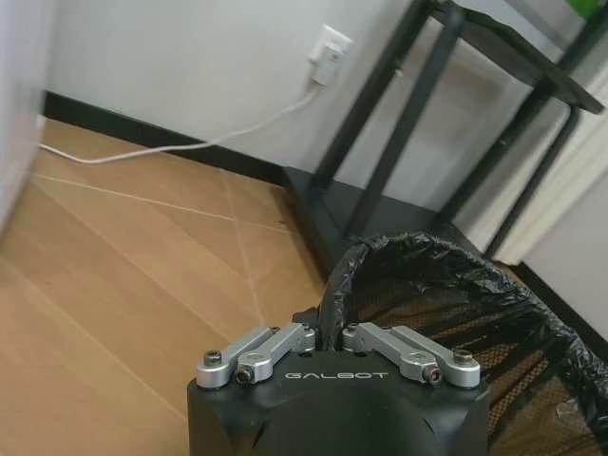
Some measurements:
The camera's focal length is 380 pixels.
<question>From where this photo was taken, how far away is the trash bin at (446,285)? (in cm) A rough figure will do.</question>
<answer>27 cm</answer>
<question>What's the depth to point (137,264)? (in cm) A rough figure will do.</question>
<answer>62 cm</answer>
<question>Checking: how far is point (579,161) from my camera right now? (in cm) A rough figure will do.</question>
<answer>123 cm</answer>
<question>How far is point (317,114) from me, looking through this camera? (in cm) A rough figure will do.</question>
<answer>102 cm</answer>
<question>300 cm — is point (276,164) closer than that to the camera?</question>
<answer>Yes</answer>
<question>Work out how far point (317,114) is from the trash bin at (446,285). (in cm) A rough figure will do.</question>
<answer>83 cm</answer>
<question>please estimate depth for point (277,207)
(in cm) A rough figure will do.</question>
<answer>101 cm</answer>
